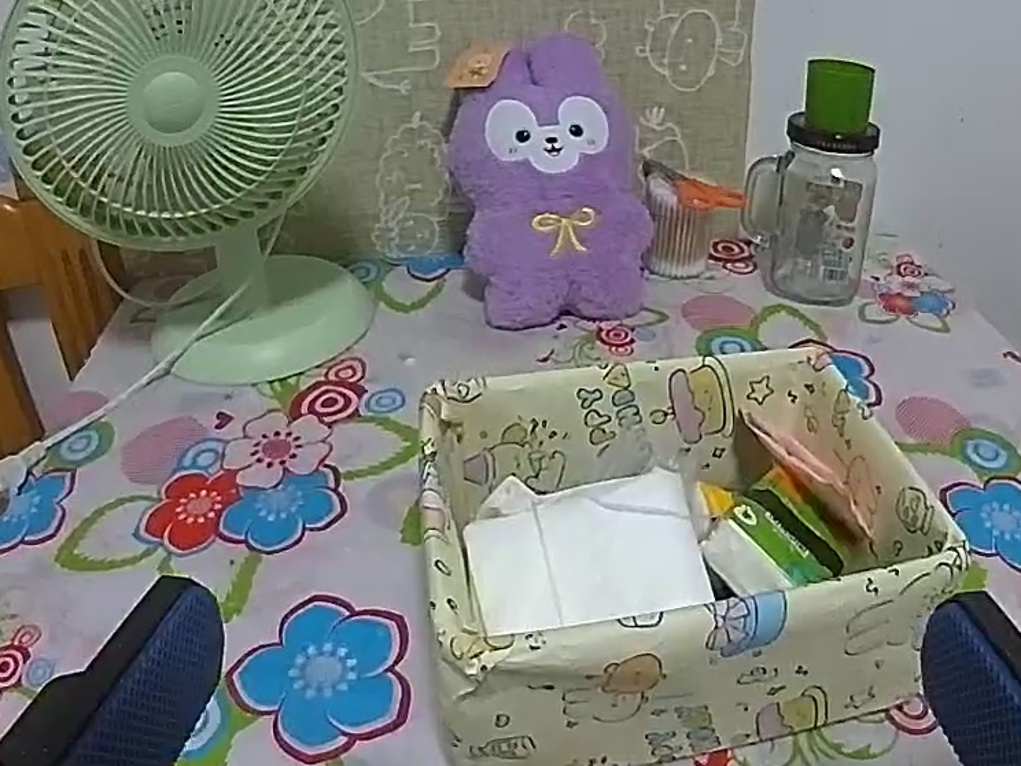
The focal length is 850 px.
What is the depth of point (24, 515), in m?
0.42
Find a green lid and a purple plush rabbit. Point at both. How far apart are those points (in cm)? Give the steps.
Green lid: pixel (843, 87), depth ≈ 57.3 cm
Purple plush rabbit: pixel (538, 142), depth ≈ 59.9 cm
Offset in the image plane ≈ 22.6 cm
Depth offset = 59.9 - 57.3 = 2.6 cm
Total distance = √(offset in the image plane² + depth offset²) = √(22.6² + 2.6²) = 22.7 cm
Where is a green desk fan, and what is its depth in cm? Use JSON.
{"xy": [180, 55], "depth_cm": 40.0}
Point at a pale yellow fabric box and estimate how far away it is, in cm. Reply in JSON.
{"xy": [538, 706], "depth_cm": 26.6}
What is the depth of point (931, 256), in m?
0.81
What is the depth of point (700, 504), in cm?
35.9
